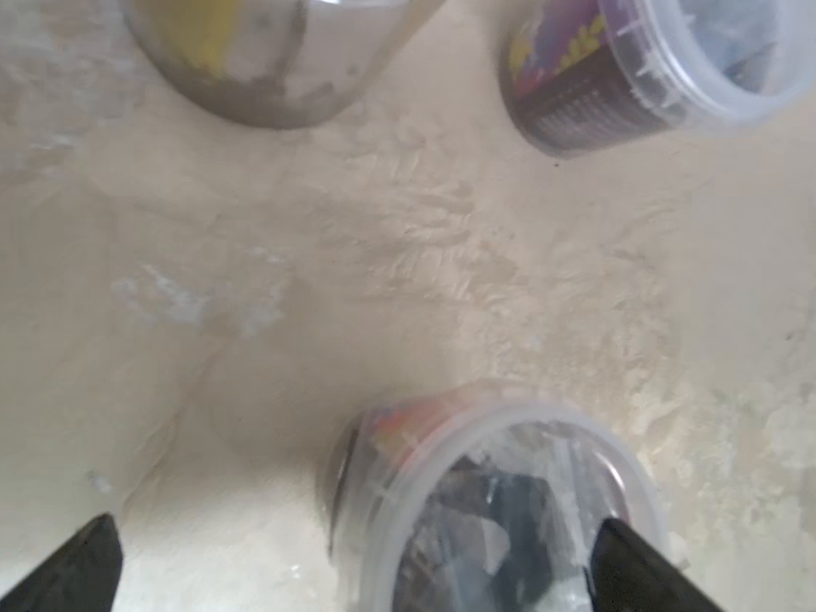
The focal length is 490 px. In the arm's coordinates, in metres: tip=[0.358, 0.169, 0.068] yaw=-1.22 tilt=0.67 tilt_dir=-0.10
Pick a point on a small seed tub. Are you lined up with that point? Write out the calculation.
Small seed tub: at (492, 549)
Where the gripper would land if lowered straight down: (361, 558)
Offset right in the picture ≈ 0.027 m
Offset up in the picture ≈ 0.000 m
Picture right, in the arm's axes = (cos(yaw), sin(yaw)) = (cos(-1.22), sin(-1.22)) = (0.344, -0.939)
Picture up, in the arm's axes = (-sin(yaw), cos(yaw)) = (0.939, 0.344)
Move = offset right * picture right + offset up * picture up = 0.027 * (0.344, -0.939) + 0.000 * (0.939, 0.344) = (0.009, -0.025) m
New position = tip + move = (0.358, 0.169) + (0.009, -0.025) = (0.367, 0.144) m
Distance to move = sqrt(0.009^2 + (-0.025)^2) = 0.027 m
Lined up (within 0.02 m)? 0.027 >= 0.02, so no
